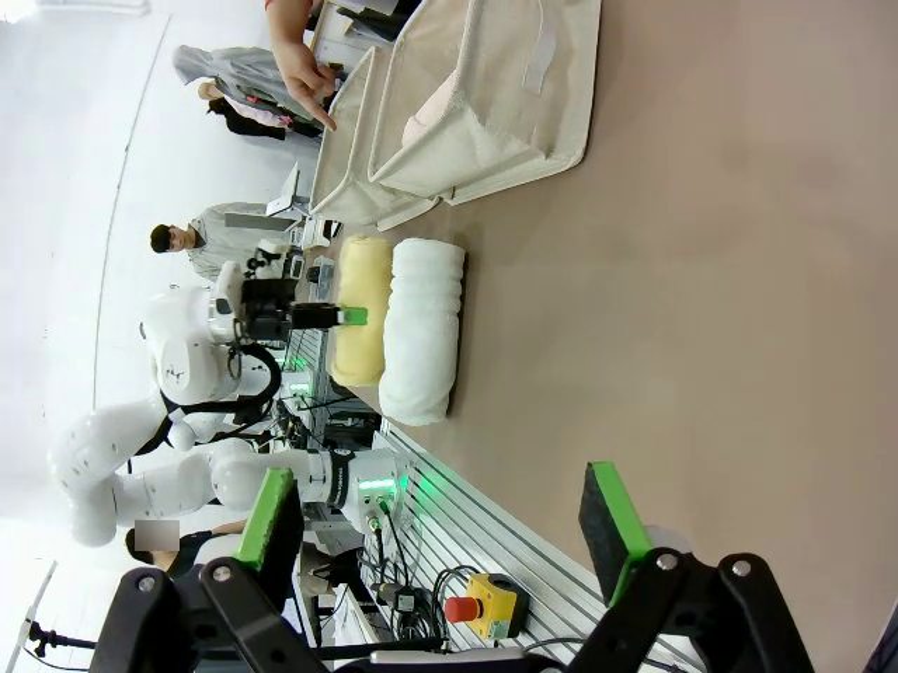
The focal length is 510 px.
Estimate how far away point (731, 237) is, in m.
0.28
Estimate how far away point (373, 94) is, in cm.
61.9
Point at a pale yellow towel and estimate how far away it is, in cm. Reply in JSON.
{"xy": [366, 258], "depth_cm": 70.2}
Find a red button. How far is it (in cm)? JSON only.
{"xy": [459, 609], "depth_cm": 62.1}
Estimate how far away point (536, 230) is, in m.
0.47
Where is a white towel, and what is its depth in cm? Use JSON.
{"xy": [428, 267], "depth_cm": 55.4}
